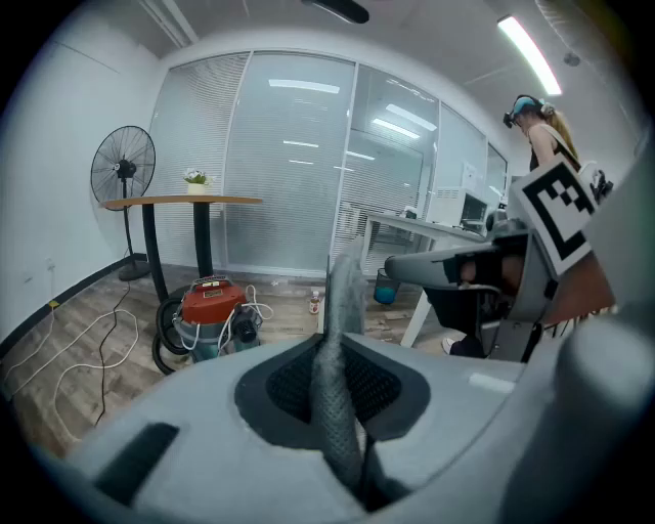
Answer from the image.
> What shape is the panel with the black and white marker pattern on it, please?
It is square.
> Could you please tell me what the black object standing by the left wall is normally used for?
It is a fan, normally used to move air and keep people cool.
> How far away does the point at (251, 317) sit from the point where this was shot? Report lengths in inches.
20.4 in
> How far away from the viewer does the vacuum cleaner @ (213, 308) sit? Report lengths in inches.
15.1 in
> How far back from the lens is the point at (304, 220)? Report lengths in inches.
56.9 in
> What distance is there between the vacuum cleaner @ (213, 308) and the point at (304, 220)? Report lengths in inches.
46.6 in
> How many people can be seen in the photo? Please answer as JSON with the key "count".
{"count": 1}
